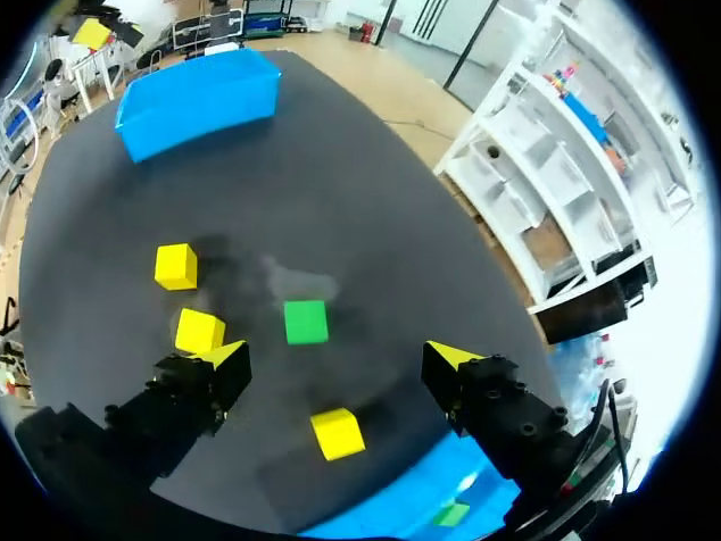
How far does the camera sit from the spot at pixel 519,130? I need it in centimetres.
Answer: 87.4 cm
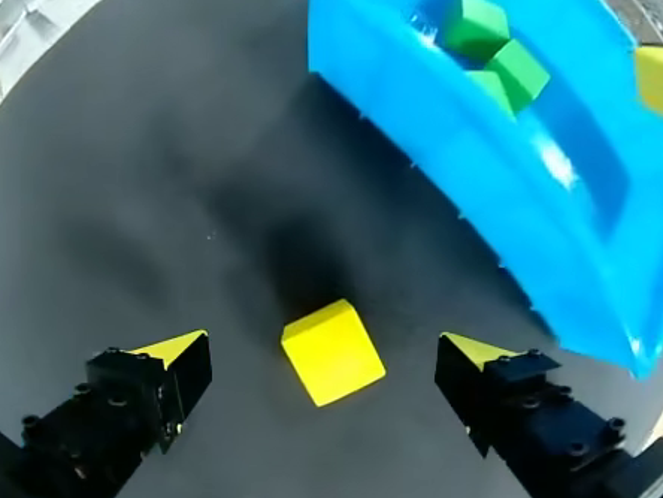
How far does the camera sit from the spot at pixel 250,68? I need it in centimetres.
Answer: 14.5 cm
